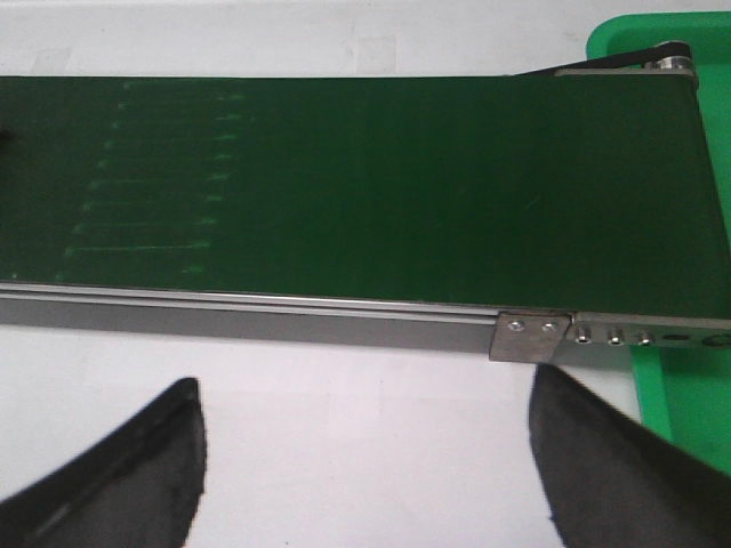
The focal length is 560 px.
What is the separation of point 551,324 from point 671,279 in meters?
0.06

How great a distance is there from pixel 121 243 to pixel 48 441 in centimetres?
13.1

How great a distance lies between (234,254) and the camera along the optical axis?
30.2 centimetres

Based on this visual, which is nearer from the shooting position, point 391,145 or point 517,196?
point 517,196

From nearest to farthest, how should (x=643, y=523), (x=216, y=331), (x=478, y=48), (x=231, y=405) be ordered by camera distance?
(x=643, y=523) < (x=231, y=405) < (x=216, y=331) < (x=478, y=48)

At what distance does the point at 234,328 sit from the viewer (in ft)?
1.18

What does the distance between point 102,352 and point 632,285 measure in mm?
312

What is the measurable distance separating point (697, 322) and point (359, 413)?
0.18 m

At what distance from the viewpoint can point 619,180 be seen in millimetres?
299

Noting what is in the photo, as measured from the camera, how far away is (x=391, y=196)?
0.31 meters

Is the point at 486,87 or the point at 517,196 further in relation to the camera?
the point at 486,87

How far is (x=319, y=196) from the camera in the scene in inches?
12.34

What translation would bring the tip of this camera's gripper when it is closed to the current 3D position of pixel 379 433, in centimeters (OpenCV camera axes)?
(0.7, 6.7, 20.7)

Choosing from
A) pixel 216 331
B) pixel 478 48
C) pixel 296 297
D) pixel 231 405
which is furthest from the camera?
pixel 478 48

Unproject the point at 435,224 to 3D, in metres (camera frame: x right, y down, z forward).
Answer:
(0.039, -0.019, 0.299)

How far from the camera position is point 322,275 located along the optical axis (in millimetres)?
291

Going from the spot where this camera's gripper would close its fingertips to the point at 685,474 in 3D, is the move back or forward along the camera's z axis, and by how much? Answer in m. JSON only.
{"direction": "back", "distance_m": 0.042}

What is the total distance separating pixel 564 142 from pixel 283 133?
16.1 cm

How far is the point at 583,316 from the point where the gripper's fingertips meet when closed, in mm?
183

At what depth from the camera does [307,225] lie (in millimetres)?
306

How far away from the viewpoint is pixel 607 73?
0.33 m

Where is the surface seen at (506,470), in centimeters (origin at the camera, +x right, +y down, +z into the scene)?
(7.9, 11.4, 30.8)

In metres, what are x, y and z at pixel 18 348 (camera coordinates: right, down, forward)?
(-0.222, 0.057, 0.367)

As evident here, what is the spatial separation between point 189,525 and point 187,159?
26.3cm

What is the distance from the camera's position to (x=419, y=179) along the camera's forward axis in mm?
312

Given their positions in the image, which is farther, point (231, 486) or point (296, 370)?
point (296, 370)

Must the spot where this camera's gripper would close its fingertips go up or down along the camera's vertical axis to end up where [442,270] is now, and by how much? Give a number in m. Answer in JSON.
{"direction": "up", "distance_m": 0.027}
